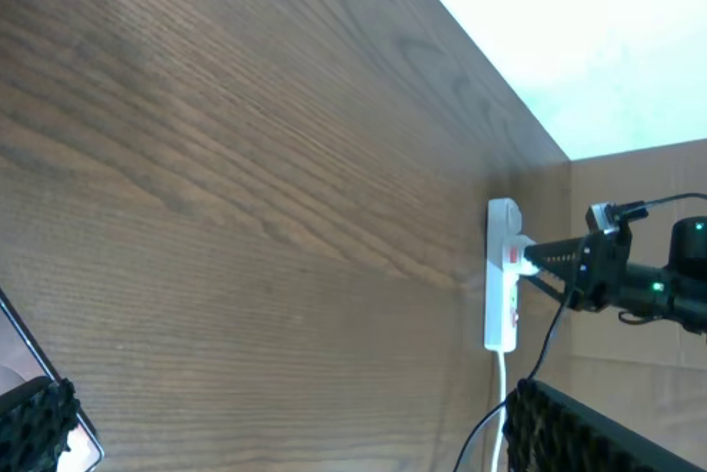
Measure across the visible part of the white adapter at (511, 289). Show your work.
Actual size ≈ 20.0 cm
Opposite edges: (510, 351), (513, 201)
Size in pixels = sqrt((513 - 510)^2 + (351 - 201)^2) = 150 px
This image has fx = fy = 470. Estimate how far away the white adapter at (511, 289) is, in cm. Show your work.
Depth = focal length * actual size / size in pixels = 470 * 20.0 / 150 = 62.7 cm
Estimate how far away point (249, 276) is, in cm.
32.6
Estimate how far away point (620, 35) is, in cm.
60.6
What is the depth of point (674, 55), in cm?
63.4
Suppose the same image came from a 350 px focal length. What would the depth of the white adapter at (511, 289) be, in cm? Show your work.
Depth = focal length * actual size / size in pixels = 350 * 20.0 / 150 = 46.7 cm
